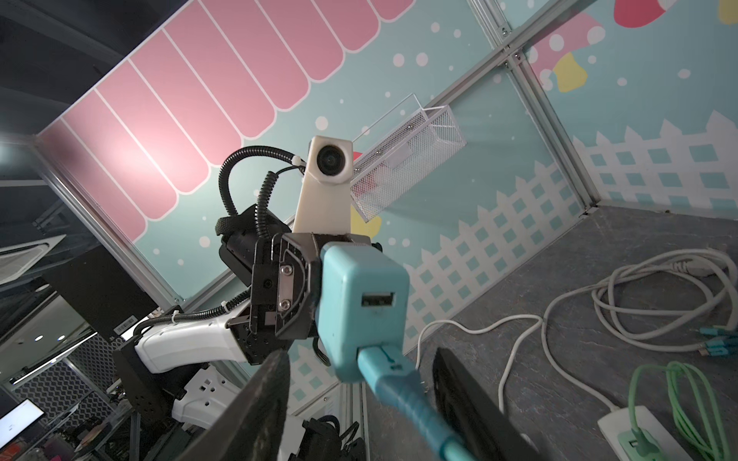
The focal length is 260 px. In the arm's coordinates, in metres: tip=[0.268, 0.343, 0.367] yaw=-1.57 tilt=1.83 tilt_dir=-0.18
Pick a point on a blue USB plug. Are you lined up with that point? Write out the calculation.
Blue USB plug: pixel (381, 365)
Spot straight below the gripper: (359, 368)
Error right in the picture ≈ 0.009 m
Error up in the picture ≈ -0.005 m
Picture right, in the arm's axes = (cos(yaw), sin(yaw)) = (cos(-1.57), sin(-1.57)) = (0.001, -1.000)
Picture up, in the arm's axes = (-sin(yaw), cos(yaw)) = (1.000, 0.001)
Move = error right × picture right + error up × picture up = 0.009 × (0.001, -1.000) + (-0.005) × (1.000, 0.001) = (-0.005, -0.009) m
New position = tip + move = (0.268, 0.343) + (-0.005, -0.009) = (0.263, 0.334) m
Distance to move = √((-0.005)² + (-0.009)²) = 0.010 m
Lined up (within 0.02 m)? 0.010 < 0.02, so yes
